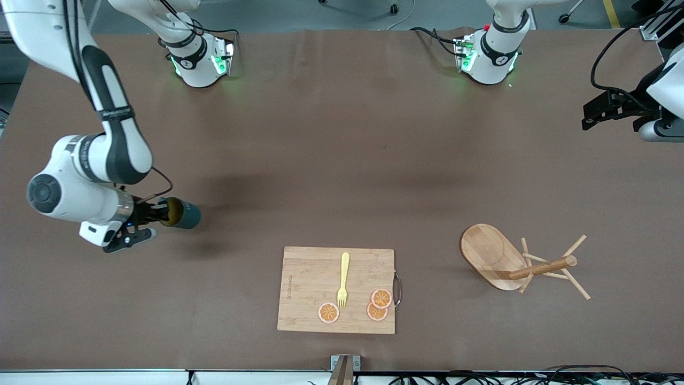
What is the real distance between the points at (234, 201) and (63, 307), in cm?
56.7
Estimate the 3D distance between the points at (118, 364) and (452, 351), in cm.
91.7
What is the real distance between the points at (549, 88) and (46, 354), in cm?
179.4
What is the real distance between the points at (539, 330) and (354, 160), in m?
0.739
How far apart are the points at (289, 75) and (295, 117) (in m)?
0.180
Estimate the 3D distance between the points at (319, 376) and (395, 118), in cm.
84.5
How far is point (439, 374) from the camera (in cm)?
96.0
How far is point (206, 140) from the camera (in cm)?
121.6
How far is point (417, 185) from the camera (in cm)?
114.5
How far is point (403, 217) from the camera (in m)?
1.107
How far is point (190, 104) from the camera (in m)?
1.275
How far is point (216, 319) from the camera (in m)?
1.010
